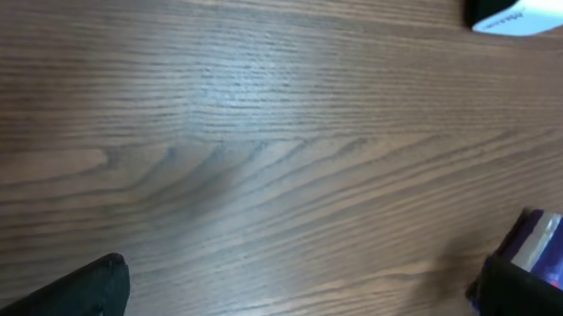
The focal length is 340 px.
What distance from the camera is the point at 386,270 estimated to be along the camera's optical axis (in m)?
0.301

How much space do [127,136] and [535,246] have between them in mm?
366

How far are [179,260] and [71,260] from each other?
0.062 meters

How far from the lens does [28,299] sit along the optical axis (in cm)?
7.0

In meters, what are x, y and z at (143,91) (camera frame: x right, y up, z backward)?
(-0.084, 0.041, -0.211)

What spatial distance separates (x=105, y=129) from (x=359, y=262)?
218mm

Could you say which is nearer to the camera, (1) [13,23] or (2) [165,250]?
(1) [13,23]

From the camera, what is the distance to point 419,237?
1.014 ft

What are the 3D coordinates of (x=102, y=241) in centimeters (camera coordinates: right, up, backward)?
(-11.0, -5.1, -21.5)

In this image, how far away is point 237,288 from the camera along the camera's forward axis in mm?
252

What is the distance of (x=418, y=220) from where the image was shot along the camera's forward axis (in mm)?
306

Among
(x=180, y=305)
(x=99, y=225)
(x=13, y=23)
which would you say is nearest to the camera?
(x=13, y=23)

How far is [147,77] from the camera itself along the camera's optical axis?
21.0 centimetres

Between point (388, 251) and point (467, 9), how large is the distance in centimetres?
22.8

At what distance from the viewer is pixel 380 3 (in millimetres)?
261

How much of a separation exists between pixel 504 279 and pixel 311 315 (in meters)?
0.223

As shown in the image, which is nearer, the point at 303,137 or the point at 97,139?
the point at 97,139

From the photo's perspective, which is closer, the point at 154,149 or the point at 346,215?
the point at 154,149

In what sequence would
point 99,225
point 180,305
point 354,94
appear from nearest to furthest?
point 99,225 → point 180,305 → point 354,94

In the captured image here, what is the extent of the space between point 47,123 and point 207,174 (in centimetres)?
9.4

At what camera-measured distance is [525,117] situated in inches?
13.45

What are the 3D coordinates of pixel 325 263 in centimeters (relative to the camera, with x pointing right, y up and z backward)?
(3.6, -8.5, -27.6)

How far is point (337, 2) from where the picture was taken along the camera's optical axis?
248 millimetres
